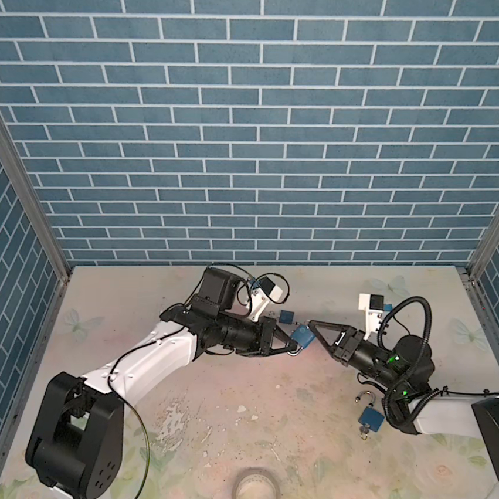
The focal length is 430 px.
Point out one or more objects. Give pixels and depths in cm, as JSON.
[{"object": "clear tape roll", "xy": [256, 492], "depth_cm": 84.8}]
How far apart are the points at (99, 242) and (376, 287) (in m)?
0.78
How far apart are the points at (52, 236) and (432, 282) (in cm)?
105.9
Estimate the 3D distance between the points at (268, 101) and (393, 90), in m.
0.26
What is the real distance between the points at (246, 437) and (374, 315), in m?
0.37
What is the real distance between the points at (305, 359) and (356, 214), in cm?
40.4
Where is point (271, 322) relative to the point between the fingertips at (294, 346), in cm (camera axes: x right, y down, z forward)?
-4.6, -4.8, -6.6
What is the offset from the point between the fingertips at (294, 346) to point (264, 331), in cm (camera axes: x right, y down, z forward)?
-5.9, -3.3, -8.1
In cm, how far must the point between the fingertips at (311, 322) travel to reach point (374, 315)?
12.1
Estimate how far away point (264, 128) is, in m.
0.95
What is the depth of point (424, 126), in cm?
95.0
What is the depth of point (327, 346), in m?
0.81
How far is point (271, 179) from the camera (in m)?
1.04
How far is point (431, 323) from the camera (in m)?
0.66
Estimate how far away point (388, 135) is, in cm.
95.9
